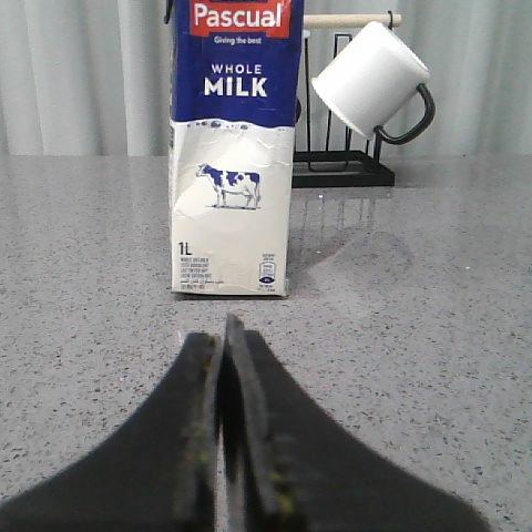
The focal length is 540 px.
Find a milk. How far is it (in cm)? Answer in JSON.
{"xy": [233, 155], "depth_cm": 31.8}
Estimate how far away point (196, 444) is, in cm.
7.2
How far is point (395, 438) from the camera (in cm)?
23.4
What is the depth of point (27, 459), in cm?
22.5
